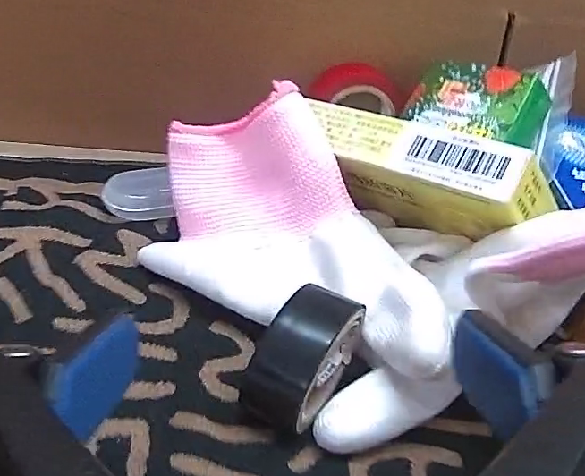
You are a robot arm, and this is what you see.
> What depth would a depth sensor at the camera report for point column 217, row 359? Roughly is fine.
around 217 mm
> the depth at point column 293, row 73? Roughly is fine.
around 313 mm
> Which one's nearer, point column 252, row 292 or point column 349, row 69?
point column 252, row 292
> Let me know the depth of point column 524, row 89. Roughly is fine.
around 261 mm
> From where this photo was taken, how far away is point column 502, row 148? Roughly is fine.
around 201 mm
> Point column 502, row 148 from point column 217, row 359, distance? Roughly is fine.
around 114 mm
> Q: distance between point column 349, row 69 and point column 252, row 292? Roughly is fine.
around 135 mm
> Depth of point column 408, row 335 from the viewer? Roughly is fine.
around 197 mm
